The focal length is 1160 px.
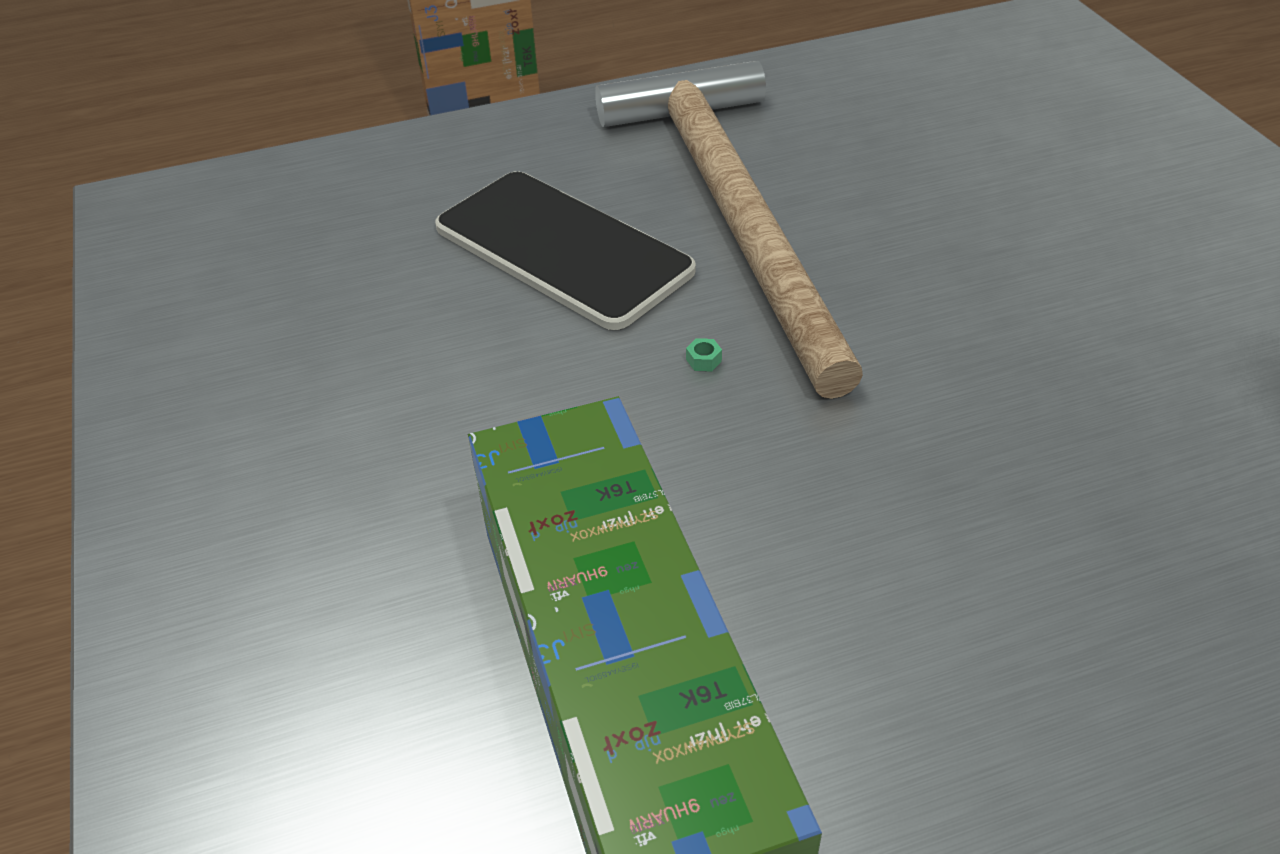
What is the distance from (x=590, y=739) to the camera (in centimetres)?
37.6

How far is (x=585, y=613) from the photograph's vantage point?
41.1 cm

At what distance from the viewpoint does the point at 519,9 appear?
2.06 metres

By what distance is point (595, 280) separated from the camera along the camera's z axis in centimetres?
63.9

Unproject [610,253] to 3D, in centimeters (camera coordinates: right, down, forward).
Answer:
(-1.7, -9.8, 65.6)

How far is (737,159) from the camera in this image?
2.271 ft

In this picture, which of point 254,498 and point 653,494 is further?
point 254,498

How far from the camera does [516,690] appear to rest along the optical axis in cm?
46.8

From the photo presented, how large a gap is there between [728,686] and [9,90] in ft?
8.83

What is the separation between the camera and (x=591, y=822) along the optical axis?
1.178ft

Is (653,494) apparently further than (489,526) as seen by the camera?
No

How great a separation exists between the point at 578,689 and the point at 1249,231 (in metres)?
0.51

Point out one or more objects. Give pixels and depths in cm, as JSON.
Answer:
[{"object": "phone", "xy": [567, 249], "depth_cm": 66.0}, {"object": "hammer", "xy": [741, 204], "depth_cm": 65.8}]

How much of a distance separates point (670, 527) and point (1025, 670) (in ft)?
0.52

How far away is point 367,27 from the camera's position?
8.819 feet

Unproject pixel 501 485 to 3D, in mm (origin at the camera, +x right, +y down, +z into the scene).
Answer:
(-54, 23, 455)

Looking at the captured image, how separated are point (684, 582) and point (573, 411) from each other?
9.9cm

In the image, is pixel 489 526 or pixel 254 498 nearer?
pixel 489 526
